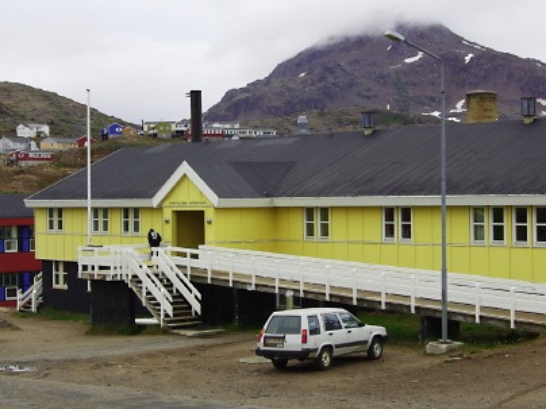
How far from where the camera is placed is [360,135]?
144 feet

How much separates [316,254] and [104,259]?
766cm

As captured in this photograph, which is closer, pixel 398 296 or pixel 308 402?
pixel 308 402

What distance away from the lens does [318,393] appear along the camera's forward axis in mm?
21665

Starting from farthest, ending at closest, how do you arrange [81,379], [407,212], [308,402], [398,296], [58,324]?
[58,324] > [407,212] > [398,296] > [81,379] > [308,402]

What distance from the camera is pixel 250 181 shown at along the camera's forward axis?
131 ft

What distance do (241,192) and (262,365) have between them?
1309cm

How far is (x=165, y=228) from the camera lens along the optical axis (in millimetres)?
40921

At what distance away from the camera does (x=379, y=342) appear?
26.4 metres

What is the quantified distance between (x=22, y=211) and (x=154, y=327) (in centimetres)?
2993

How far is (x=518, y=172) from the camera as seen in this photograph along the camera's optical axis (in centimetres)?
3364

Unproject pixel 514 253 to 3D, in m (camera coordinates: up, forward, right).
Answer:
(-1.48, 32.49, 7.34)

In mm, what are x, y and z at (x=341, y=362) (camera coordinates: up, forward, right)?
(-3909, 26191, 1683)

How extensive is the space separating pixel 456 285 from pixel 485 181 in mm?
5847

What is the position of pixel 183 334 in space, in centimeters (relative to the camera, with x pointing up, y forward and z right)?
(-423, 3428, -293)

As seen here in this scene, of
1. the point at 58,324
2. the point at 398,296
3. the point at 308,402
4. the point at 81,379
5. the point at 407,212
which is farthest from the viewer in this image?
the point at 58,324

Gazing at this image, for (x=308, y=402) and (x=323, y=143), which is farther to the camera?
(x=323, y=143)

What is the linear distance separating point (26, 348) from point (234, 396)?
1362cm

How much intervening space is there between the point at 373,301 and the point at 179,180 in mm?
12276

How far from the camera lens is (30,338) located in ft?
122

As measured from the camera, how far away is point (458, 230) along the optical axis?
1339 inches

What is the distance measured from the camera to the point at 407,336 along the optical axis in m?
30.0

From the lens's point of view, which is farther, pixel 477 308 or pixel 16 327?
pixel 16 327
